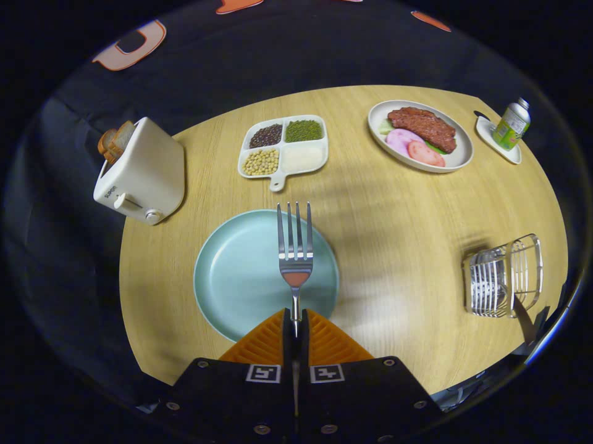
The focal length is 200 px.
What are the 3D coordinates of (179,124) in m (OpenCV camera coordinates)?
(-0.438, -0.429, 0.583)

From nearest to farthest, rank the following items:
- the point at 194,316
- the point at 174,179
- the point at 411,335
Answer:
the point at 411,335, the point at 194,316, the point at 174,179

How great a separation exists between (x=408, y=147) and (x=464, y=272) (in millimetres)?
241

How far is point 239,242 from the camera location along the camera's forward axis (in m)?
0.30

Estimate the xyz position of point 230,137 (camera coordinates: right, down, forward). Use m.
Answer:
(-0.156, -0.231, 0.426)

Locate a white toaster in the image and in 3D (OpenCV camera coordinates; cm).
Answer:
(143, 172), at (-25.5, -9.8, 25.8)

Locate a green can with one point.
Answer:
(513, 125)

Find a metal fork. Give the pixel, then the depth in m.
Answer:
[296,266], 0.154 m

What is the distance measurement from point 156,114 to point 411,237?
0.86 meters

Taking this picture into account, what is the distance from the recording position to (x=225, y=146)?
0.42 m

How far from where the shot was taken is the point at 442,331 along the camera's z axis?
18.6 cm

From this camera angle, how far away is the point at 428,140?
0.27 metres

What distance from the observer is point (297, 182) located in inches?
12.91

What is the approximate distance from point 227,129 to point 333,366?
546 mm

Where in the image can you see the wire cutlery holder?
(504, 275)

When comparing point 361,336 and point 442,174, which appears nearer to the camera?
point 361,336

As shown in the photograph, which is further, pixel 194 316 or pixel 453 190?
pixel 194 316

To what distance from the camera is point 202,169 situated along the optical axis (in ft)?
1.32

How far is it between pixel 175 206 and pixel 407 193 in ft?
1.38

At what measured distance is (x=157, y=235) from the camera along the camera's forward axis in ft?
1.20

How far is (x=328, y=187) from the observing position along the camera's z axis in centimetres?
31.1

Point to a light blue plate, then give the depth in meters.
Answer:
(242,271), 0.283 meters
